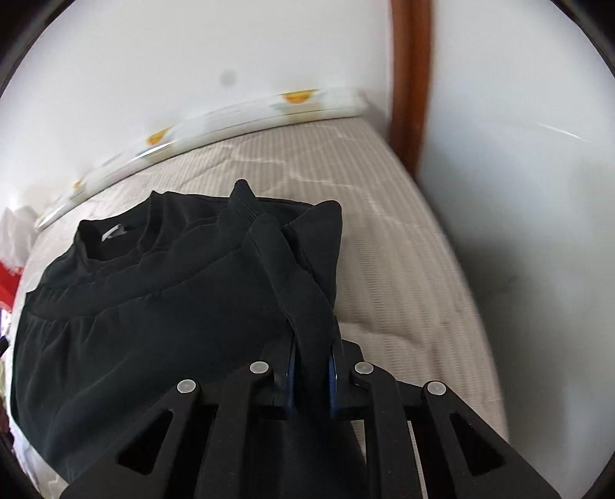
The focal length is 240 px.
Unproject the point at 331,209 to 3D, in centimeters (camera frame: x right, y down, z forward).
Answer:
(1.3, -4.0, 17.7)

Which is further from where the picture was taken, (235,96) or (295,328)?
(235,96)

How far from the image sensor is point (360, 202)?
0.22 metres

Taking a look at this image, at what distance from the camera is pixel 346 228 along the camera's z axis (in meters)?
0.21

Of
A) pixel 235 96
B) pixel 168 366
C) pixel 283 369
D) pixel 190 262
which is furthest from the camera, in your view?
pixel 235 96

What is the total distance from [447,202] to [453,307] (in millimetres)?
232

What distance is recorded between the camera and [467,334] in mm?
144

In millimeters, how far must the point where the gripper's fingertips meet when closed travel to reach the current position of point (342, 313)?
41

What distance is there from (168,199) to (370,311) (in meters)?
0.22

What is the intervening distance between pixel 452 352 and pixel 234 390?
0.483 feet

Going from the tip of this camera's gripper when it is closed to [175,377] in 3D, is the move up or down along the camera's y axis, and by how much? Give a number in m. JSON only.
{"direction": "down", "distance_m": 0.044}

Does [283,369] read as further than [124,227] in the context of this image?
No

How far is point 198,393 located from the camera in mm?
63

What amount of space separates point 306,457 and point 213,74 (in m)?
0.43

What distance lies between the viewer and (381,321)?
0.524 feet

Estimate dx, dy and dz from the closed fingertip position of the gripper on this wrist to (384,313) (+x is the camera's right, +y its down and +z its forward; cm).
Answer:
(4.9, 0.1, 3.3)

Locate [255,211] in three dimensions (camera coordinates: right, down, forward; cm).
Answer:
(-4.7, -4.0, 18.5)

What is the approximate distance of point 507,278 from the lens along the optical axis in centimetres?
21.5

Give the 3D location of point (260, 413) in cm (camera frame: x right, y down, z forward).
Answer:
(-1.7, 4.8, 6.3)

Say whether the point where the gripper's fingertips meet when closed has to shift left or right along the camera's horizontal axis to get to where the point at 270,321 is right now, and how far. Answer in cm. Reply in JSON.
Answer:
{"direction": "left", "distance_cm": 2.7}

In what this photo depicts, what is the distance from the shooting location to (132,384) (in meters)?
0.12

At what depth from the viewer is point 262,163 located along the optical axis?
0.895 ft

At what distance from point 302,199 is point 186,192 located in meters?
0.16

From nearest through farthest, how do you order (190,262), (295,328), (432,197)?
(295,328) < (190,262) < (432,197)

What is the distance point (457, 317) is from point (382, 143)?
23.4 centimetres

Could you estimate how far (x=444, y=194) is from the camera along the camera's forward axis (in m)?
0.32

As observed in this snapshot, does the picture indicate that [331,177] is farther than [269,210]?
Yes
